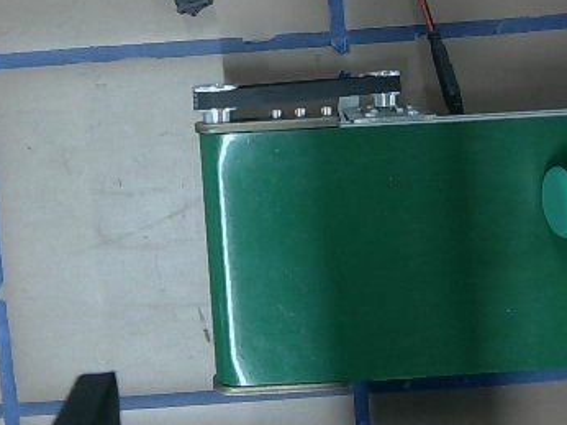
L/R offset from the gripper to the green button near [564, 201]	right by 5.4 inches
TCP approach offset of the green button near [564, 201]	10.0 inches
